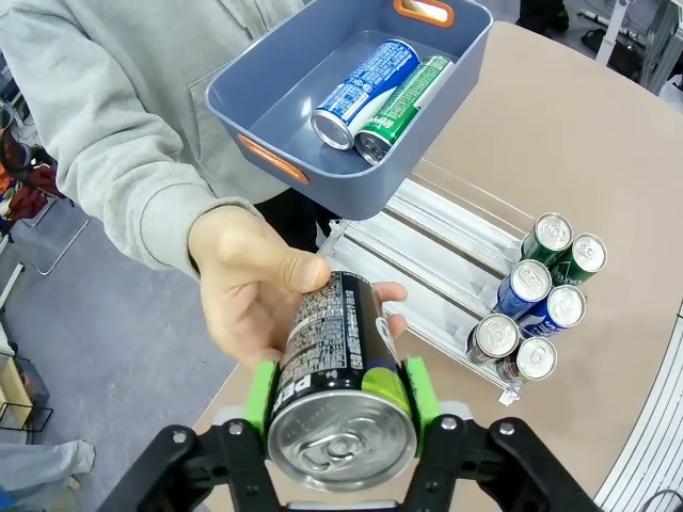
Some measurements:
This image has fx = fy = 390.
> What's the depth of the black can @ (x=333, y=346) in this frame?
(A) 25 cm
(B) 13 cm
(B)
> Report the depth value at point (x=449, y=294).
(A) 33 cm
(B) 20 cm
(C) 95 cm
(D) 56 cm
(D)
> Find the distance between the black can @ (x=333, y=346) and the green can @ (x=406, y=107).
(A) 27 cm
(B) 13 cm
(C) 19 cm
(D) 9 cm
(A)
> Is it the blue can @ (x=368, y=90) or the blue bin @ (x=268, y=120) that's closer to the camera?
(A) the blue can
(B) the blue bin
(A)
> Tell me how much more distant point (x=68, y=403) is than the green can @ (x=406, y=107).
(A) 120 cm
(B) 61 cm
(A)
